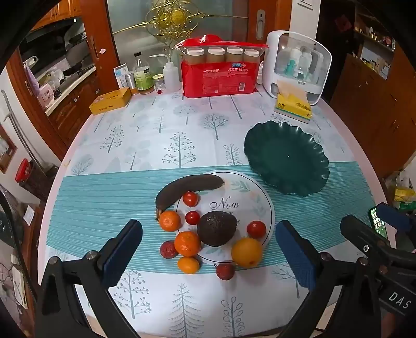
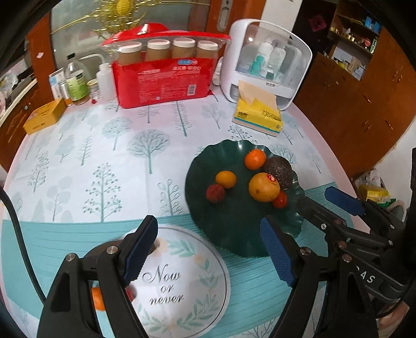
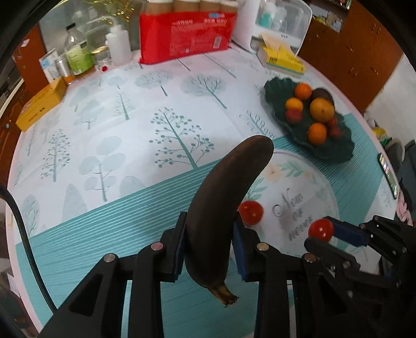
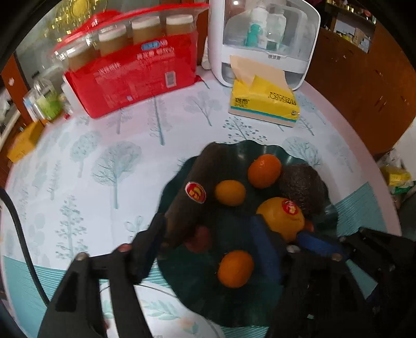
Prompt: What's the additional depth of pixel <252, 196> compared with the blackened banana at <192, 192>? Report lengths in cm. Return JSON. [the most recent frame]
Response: {"answer_cm": 3.5}

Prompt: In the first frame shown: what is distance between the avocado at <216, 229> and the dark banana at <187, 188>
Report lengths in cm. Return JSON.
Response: {"answer_cm": 10.7}

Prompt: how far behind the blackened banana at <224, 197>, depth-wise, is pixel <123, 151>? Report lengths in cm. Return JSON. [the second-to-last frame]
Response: {"answer_cm": 10.1}

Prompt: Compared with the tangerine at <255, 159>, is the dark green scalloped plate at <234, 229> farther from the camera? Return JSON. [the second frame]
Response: {"answer": false}

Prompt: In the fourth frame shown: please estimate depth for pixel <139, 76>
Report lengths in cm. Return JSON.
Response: {"answer_cm": 25.7}

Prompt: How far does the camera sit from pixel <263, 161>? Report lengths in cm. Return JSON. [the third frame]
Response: {"answer_cm": 12.8}

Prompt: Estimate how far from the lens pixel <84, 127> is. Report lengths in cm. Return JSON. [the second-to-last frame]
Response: {"answer_cm": 21.9}

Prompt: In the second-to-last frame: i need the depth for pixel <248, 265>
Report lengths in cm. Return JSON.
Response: {"answer_cm": 6.9}

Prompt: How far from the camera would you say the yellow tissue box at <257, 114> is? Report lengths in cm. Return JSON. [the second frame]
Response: {"answer_cm": 37.6}

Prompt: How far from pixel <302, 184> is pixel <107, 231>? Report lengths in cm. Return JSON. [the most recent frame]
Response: {"answer_cm": 25.3}

